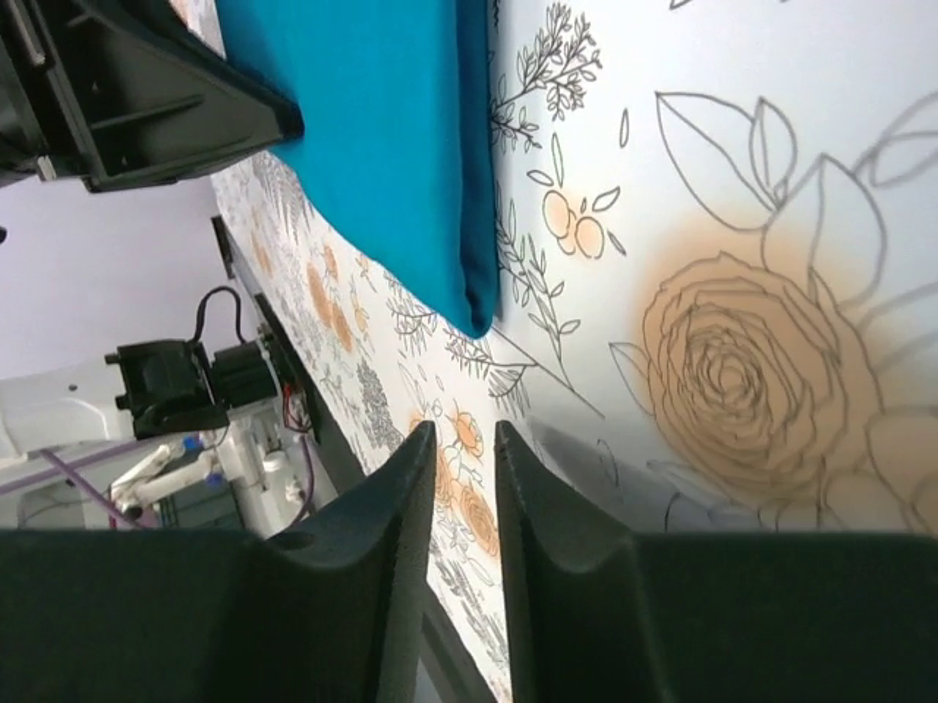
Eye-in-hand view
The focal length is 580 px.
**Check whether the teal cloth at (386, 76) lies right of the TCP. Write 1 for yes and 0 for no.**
0

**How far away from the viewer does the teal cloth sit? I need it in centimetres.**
13.9 cm

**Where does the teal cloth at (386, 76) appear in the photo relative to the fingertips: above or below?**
above

